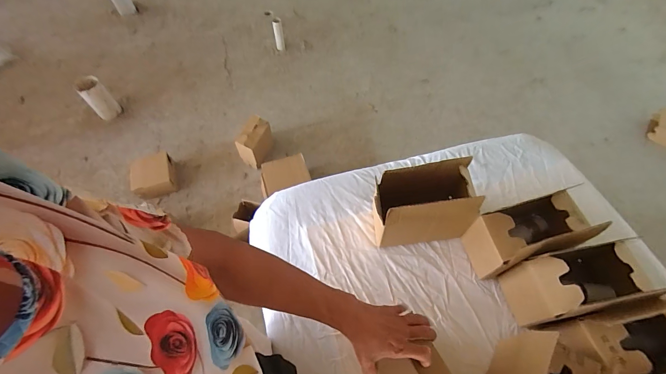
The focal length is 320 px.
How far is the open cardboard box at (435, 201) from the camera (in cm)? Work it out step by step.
Opposite edges: (372, 213), (484, 196)
Real size ≈ 21.9 cm
Apparent size = √((484 − 372)² + (213 − 196)²) = 113 px
Distance = focal length × real size / apparent size = 320 × 21.9 / 113 = 62.0 cm
